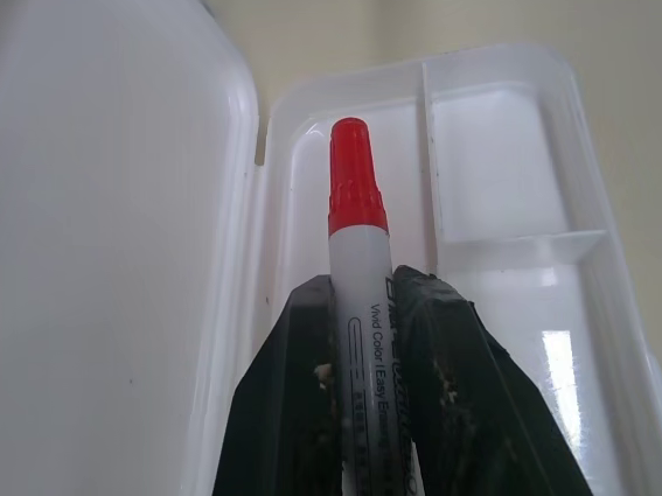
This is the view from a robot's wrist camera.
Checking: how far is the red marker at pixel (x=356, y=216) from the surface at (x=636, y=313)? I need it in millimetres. My estimate is 71mm.
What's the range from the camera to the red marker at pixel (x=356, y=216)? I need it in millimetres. Roughly 99mm.
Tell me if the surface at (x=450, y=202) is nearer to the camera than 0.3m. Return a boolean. True
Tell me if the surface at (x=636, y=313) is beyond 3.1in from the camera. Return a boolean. True
